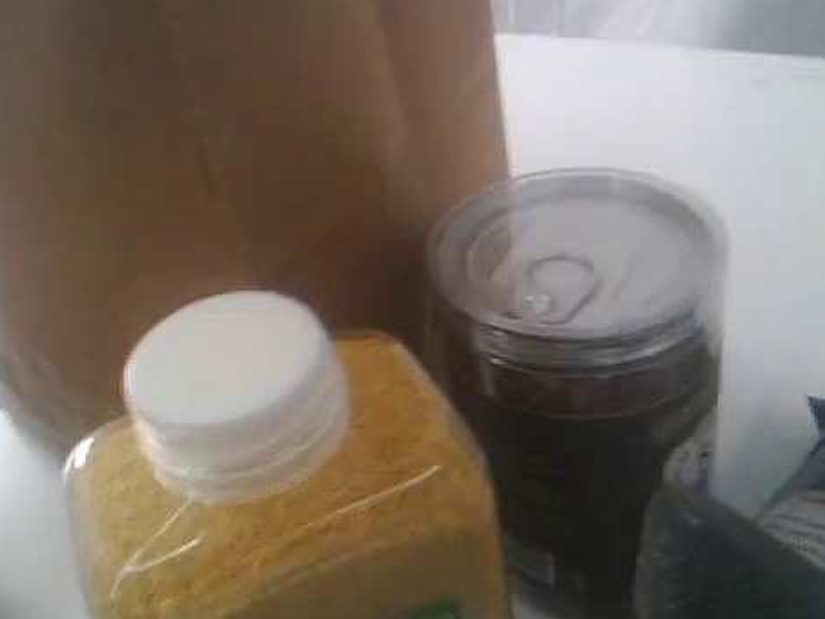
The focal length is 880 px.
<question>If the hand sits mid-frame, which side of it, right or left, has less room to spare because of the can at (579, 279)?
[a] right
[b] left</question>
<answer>a</answer>
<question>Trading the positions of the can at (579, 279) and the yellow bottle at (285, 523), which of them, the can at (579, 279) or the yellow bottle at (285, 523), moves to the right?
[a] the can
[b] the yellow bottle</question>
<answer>b</answer>
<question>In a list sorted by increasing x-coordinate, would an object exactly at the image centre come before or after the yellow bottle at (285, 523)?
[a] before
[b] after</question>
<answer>b</answer>
